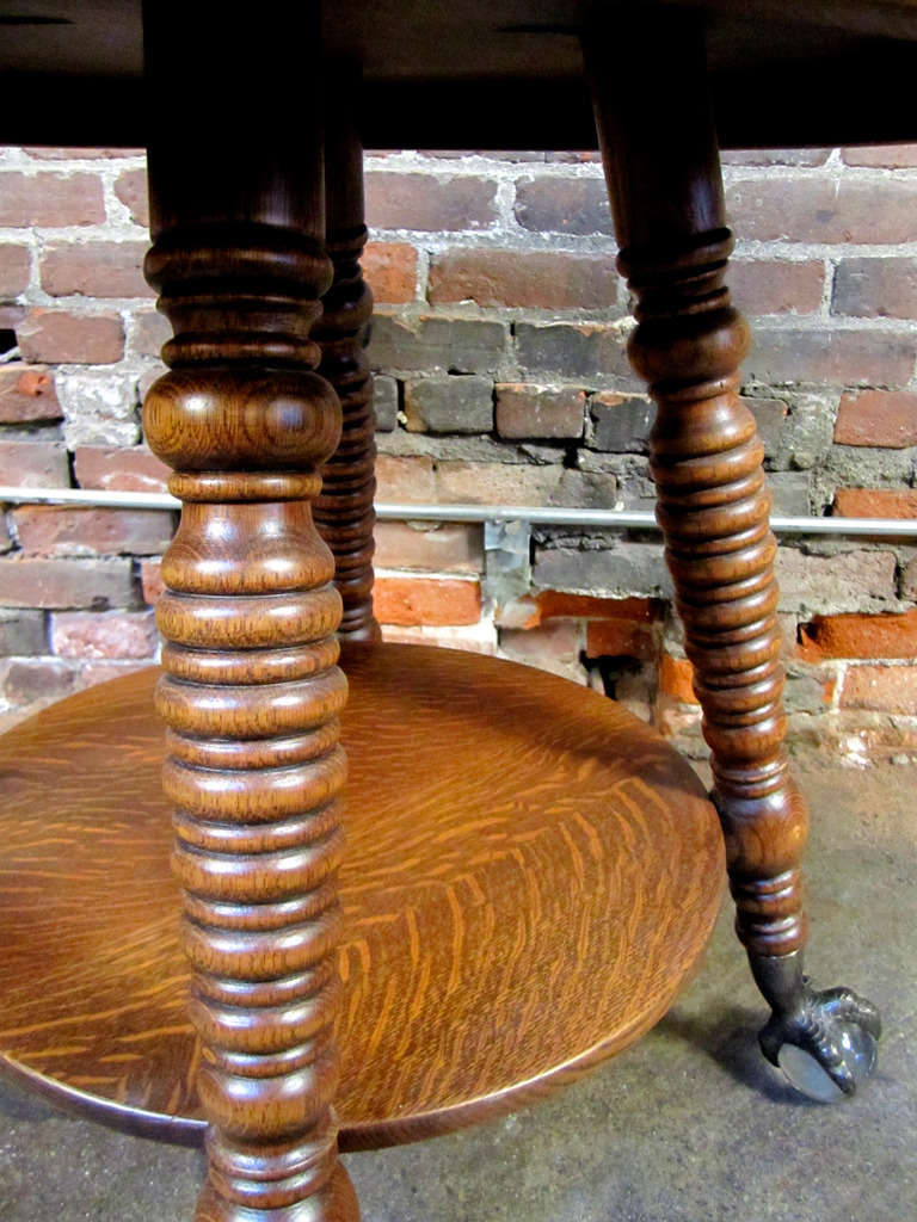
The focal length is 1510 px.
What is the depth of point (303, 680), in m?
0.748
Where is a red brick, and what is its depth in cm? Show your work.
Location: (523, 278)
Edge pixels: (430, 276), (616, 284)
Size in pixels = √((616 - 430)² + (284 - 276)²) = 186 px
Physical size ≈ 18.1 cm
Depth = focal length · physical size / size in pixels = 1510 · 18.1 / 186 = 146.9 cm
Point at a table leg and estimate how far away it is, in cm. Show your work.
Location: (715, 501)
Edge pixels: (634, 17), (832, 1087)
Size in pixels = √((832 - 634)² + (1087 - 17)²) = 1088 px
Physical size ≈ 72.7 cm
Depth = focal length · physical size / size in pixels = 1510 · 72.7 / 1088 = 100.9 cm
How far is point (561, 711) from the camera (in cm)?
117.8
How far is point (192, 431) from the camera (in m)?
0.739
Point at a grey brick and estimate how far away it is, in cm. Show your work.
Location: (438, 345)
Edge pixels: (369, 343), (505, 347)
Size in pixels = √((505 - 369)² + (347 - 343)²) = 136 px
Physical size ≈ 13.4 cm
Depth = focal length · physical size / size in pixels = 1510 · 13.4 / 136 = 148.8 cm
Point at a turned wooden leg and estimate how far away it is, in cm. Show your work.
Location: (247, 599)
Edge pixels: (221, 8), (272, 1215)
Size in pixels = √((272 - 221)² + (1215 - 8)²) = 1208 px
Physical size ≈ 59.6 cm
Depth = focal length · physical size / size in pixels = 1510 · 59.6 / 1208 = 74.5 cm
